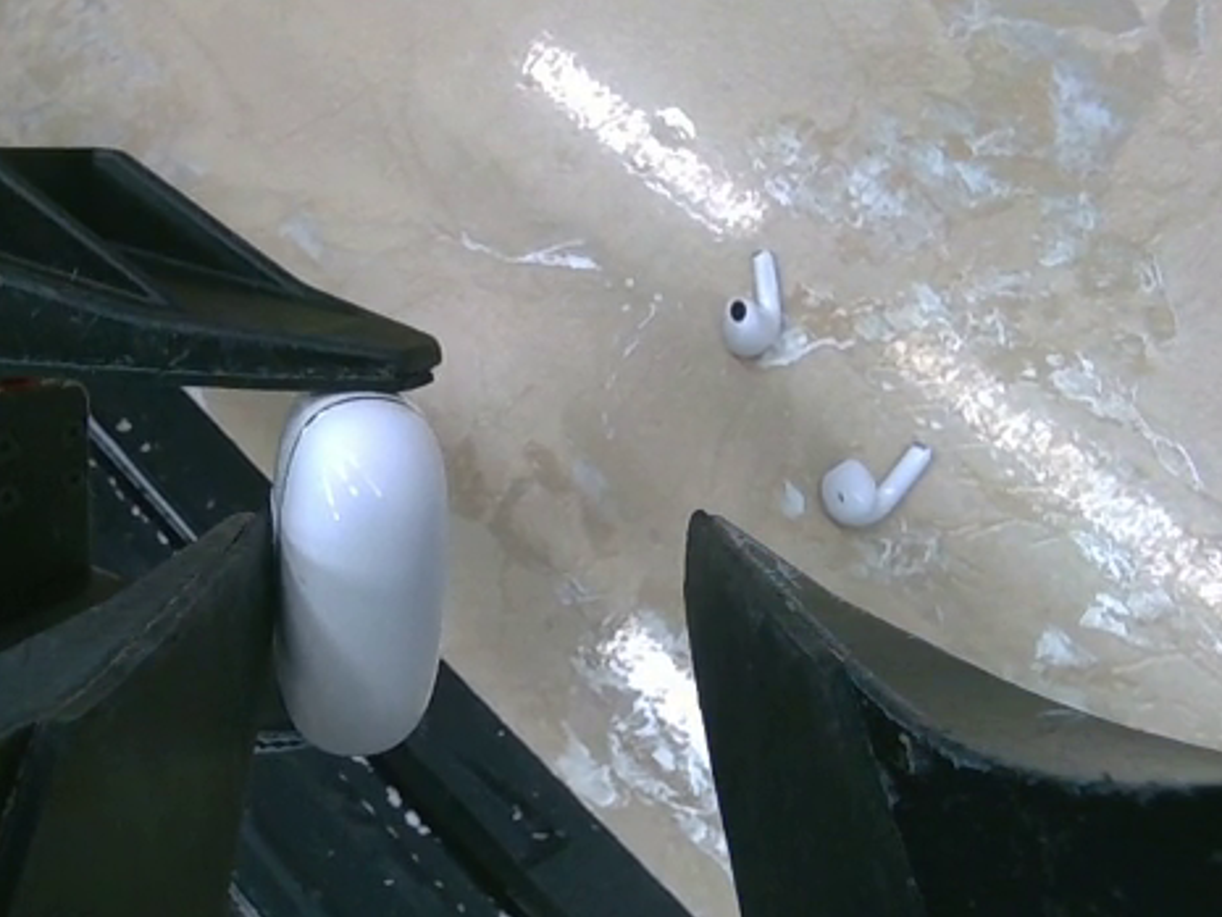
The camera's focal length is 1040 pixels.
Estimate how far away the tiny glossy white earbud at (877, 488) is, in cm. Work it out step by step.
True size ≈ 2.7 cm
Endpoints: (824, 501), (921, 478)
Size in pixels = √((921 − 824)² + (501 − 478)²) = 100 px
Distance from the camera = focal length × true size ÷ size in pixels = 1040 × 2.7 ÷ 100 = 28.1 cm
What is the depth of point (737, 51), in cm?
31.2
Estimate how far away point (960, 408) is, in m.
0.283
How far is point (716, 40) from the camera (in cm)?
31.4
